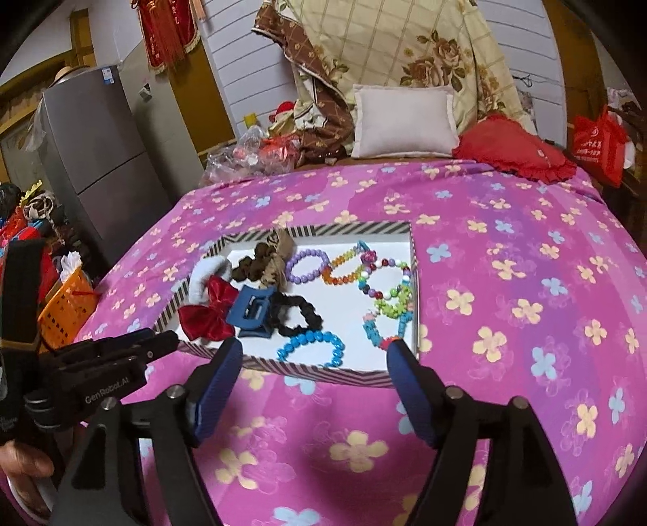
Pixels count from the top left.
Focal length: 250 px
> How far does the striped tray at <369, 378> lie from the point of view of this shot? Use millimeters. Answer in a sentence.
Looking through the camera, the striped tray at <369, 378> is about 191mm away.
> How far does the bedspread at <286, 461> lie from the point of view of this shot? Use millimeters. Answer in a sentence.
Looking through the camera, the bedspread at <286, 461> is about 170mm away.
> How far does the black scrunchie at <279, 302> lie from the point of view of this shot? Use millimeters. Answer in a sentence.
Looking through the camera, the black scrunchie at <279, 302> is about 291mm away.
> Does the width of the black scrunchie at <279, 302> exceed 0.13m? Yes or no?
no
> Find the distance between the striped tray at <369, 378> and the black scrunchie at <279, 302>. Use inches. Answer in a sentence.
Measured in 3D, the distance from the striped tray at <369, 378> to the black scrunchie at <279, 302> is 6in.
